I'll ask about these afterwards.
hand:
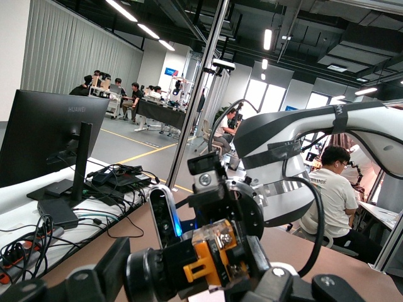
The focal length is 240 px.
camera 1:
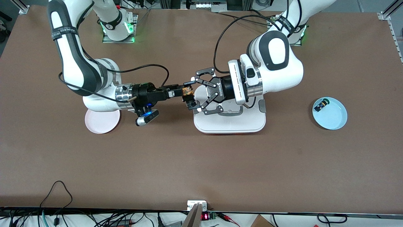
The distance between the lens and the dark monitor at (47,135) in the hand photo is 0.815 m.
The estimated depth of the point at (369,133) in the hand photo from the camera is 0.403 m.
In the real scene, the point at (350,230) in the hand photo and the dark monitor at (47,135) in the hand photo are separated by 2.317 m, point to point.
